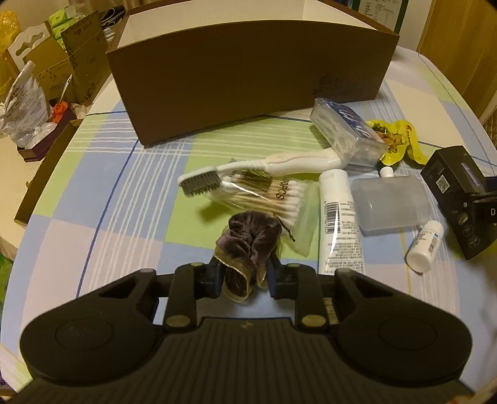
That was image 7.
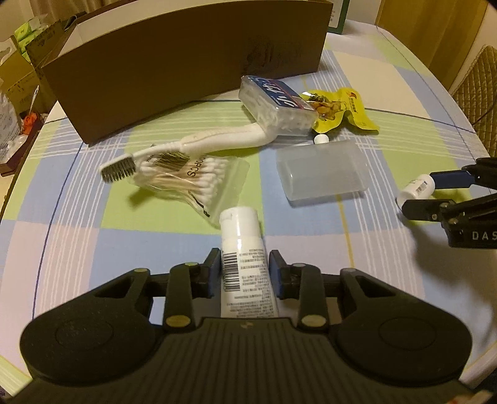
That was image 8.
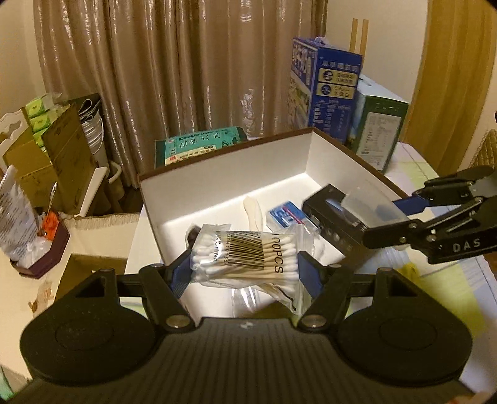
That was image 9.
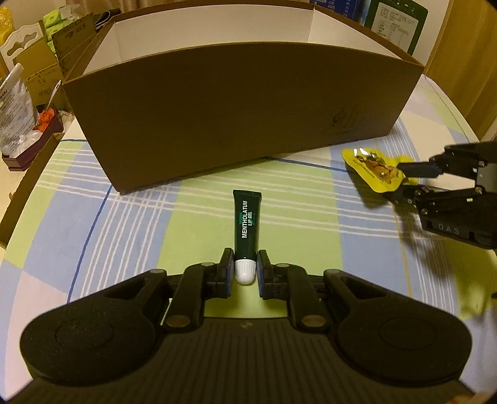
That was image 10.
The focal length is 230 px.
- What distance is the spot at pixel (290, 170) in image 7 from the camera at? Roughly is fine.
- Approximately 7 inches
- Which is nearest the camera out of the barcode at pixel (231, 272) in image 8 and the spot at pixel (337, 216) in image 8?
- The barcode at pixel (231, 272) in image 8
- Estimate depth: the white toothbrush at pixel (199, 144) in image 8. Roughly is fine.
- Approximately 7 inches
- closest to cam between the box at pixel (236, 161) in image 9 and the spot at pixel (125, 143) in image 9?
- The box at pixel (236, 161) in image 9
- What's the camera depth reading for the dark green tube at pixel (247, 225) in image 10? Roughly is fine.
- Approximately 6 inches
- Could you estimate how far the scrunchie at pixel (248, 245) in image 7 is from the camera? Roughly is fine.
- Approximately 5 inches
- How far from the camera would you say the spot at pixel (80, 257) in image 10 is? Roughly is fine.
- Approximately 6 inches
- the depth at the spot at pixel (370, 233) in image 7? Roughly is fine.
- Approximately 7 inches
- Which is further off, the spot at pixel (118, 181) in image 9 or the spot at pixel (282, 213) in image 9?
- The spot at pixel (118, 181) in image 9
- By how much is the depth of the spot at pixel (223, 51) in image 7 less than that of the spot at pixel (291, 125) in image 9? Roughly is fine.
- 16 inches
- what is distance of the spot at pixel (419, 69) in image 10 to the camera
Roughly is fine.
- Approximately 7 inches
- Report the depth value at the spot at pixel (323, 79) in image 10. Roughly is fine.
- Approximately 6 inches
